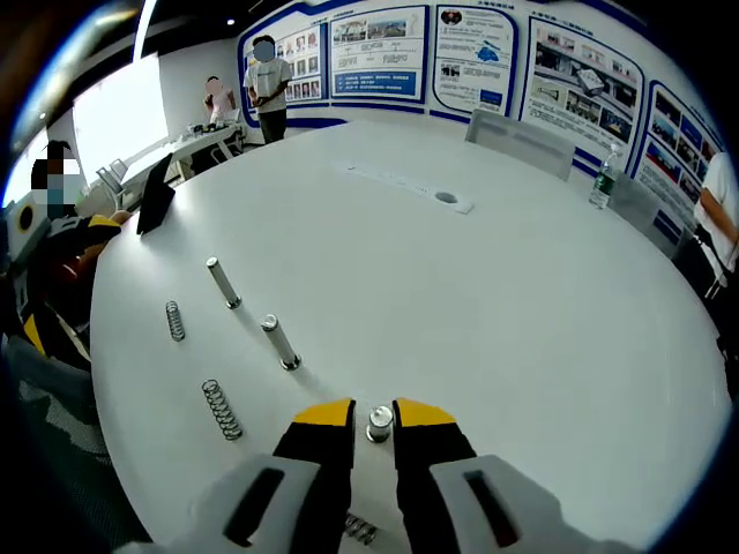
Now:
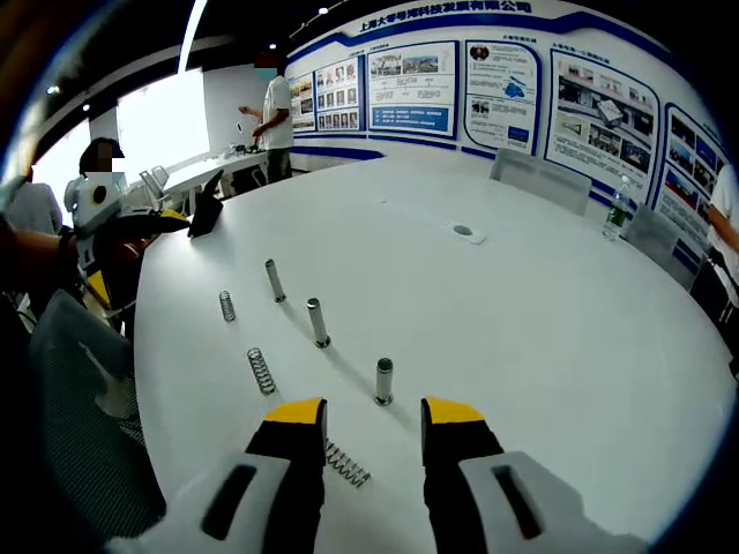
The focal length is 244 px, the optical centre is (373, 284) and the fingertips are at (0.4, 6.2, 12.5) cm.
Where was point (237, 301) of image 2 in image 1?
[186, 313]
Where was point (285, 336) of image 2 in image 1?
[245, 354]
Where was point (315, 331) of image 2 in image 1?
[279, 352]
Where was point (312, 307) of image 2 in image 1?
[270, 328]
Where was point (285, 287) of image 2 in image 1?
[241, 287]
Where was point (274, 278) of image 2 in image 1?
[222, 281]
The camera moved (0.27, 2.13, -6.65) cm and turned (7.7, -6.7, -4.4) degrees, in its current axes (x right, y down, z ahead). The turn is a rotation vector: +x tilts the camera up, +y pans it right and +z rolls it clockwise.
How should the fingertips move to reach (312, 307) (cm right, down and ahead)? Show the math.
In image 1: (270, 328)
Lens distortion: small
Corrected for the turn = (270, 328) rotated by (-7.7, 6.7, 4.4) degrees = (295, 353)
Parallax in y = 353 − 307 = 46 px
Pixels from centre = 353 − 284 = 69 px
Depth = (focal length × move down − pixels from centre × move ahead) ÷ parallax = (244 × 2.13 − 69 × (-6.65)) ÷ 46 = (519.72 − (-458.85)) ÷ 46 = 978.57 ÷ 46 = 21.3 cm
Right of the camera ≈ -5.5 cm
Down from the camera ≈ 2.0 cm
Offset = (right, down, depth) − fingertips = (-5.5, 2.0, 21.3) − (0.4, 6.2, 12.5) = (-5.9, -4.2, 8.8) cm
Is that point where the fingertips would close? no
